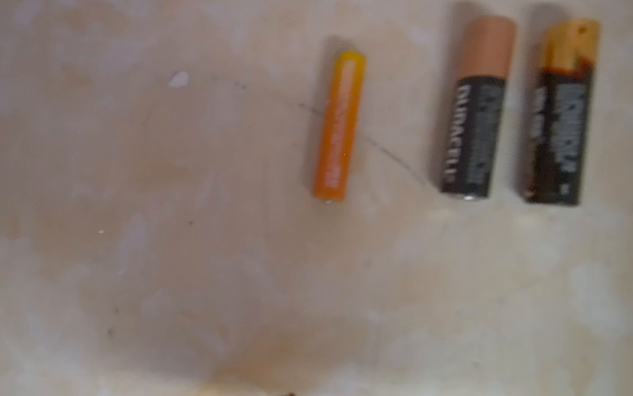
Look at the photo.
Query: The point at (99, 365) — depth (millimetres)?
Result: 124 millimetres
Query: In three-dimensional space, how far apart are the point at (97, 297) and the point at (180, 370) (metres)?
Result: 0.038 metres
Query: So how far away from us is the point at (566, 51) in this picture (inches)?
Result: 4.7 inches
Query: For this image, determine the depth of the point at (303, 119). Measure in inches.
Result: 5.0 inches
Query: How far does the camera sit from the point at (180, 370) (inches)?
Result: 4.9 inches
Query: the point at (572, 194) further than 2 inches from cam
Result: Yep
